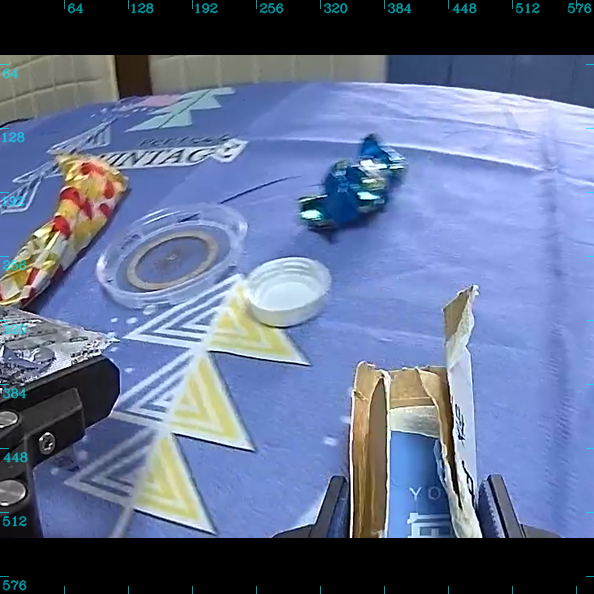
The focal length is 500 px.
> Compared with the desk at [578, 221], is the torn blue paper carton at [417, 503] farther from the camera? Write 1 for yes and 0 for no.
0
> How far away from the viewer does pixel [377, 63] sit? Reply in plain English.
In camera coordinates, pixel [377, 63] has a depth of 670 mm.
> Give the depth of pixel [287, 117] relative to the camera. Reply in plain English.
The depth of pixel [287, 117] is 453 mm.
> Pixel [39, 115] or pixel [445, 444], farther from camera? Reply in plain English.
From the camera's viewpoint, the farther of pixel [39, 115] and pixel [445, 444] is pixel [39, 115].
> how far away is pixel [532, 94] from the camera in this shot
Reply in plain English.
Seen from the camera, pixel [532, 94] lies at a depth of 2552 mm.
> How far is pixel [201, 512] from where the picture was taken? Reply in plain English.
From where the picture was taken, pixel [201, 512] is about 163 mm away.
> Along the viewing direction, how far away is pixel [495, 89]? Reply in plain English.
The distance from the camera to pixel [495, 89] is 2632 mm.
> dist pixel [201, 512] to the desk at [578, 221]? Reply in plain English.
A straight line from pixel [201, 512] to the desk at [578, 221] would be 267 mm long.
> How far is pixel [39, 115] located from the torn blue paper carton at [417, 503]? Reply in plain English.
The vector from pixel [39, 115] to the torn blue paper carton at [417, 503] has a length of 1041 mm.
